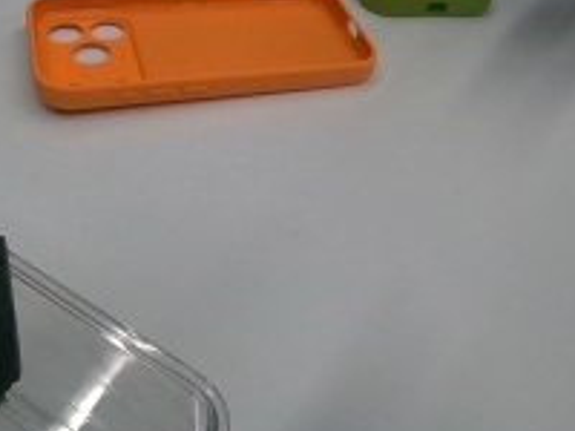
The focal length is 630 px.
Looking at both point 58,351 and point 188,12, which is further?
point 188,12

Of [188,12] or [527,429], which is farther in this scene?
[188,12]

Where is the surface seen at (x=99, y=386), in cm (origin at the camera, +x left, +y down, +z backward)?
(5.6, 5.1, -18.4)

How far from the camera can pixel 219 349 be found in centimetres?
19.7

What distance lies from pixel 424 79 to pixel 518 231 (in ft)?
0.313

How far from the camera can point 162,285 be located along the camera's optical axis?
0.210m

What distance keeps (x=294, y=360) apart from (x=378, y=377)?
0.088ft

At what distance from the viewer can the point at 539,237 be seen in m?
0.246

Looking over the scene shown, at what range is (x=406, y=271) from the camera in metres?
0.227

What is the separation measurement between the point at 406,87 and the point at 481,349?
13.8 cm

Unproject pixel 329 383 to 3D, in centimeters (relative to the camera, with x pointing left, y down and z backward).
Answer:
(-1.3, 5.2, -19.5)

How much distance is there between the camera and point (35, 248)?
0.213 metres

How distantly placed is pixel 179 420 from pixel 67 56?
180 mm

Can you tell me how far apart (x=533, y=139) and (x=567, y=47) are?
0.087 meters

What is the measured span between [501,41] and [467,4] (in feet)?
0.093

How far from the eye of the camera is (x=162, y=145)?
253 millimetres

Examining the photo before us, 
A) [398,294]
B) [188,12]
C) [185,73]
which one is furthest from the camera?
[188,12]

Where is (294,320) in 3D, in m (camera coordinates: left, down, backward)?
(-0.002, 0.035, -0.208)

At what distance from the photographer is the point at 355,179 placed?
0.832ft

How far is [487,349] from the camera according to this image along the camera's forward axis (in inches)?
8.28

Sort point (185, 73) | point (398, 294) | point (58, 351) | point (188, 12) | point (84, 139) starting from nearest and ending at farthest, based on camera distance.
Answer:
1. point (58, 351)
2. point (398, 294)
3. point (84, 139)
4. point (185, 73)
5. point (188, 12)

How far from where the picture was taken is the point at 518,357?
210 millimetres
